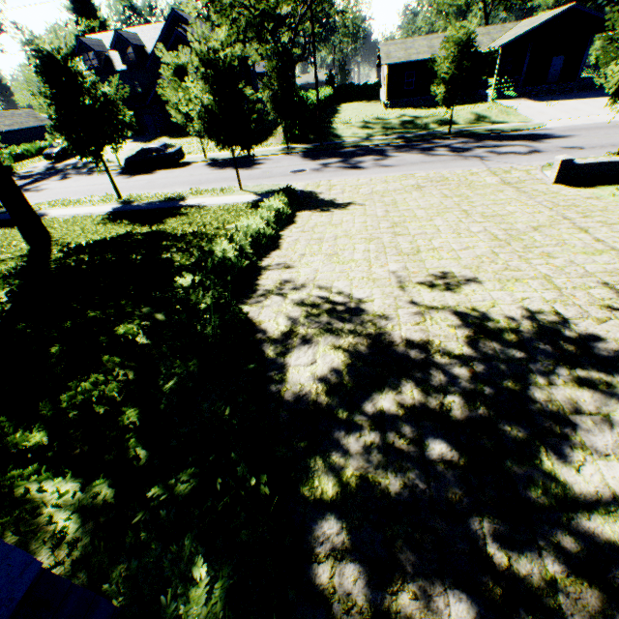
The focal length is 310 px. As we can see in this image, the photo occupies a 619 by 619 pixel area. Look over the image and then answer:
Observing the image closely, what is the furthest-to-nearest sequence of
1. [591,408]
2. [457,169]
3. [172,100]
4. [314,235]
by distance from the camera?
1. [172,100]
2. [457,169]
3. [314,235]
4. [591,408]

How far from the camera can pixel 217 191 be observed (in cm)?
1639

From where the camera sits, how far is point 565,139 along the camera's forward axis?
17.8 metres

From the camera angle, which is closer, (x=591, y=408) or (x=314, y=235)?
(x=591, y=408)

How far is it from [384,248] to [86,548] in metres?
7.18

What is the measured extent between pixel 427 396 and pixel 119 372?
3.98 metres

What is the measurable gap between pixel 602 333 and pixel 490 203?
751 centimetres

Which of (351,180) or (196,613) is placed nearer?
(196,613)

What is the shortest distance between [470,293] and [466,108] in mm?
31779

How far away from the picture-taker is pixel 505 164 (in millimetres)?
14898

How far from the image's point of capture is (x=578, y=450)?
3.00 metres

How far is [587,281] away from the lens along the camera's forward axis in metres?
5.30

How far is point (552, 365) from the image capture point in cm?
385

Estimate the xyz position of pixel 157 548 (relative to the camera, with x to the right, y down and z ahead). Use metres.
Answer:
(-1.00, 1.57, 2.04)

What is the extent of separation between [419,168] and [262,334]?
1495 cm

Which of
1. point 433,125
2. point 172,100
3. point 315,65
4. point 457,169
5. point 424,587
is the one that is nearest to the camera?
point 424,587

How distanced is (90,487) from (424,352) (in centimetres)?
400

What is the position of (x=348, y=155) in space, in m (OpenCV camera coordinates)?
(2.65, -10.45, 20.97)

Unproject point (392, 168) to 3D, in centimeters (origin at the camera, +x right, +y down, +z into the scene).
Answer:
(445, -757, 1664)

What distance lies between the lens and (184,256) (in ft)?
23.3

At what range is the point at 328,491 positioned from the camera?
293 cm

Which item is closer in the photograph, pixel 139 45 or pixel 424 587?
pixel 424 587

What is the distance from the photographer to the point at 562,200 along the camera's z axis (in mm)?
9789
